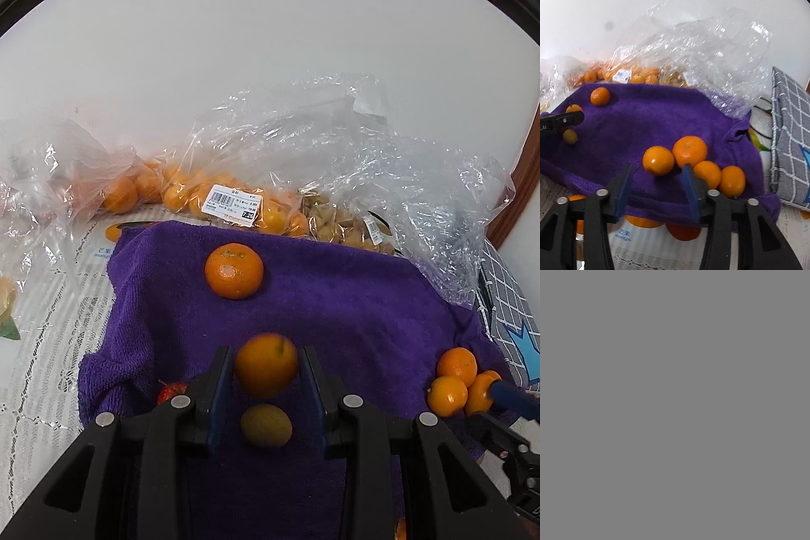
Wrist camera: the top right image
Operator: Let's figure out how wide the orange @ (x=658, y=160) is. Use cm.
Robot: The estimated width of the orange @ (x=658, y=160) is 3.4 cm.
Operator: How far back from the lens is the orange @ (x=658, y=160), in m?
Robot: In camera coordinates, the orange @ (x=658, y=160) has a depth of 0.139 m.
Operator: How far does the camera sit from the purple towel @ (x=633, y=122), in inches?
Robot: In camera coordinates, the purple towel @ (x=633, y=122) has a depth of 8.7 in.
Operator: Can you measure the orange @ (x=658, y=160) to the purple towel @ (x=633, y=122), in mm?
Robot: A string stretched from the orange @ (x=658, y=160) to the purple towel @ (x=633, y=122) would measure 102 mm.
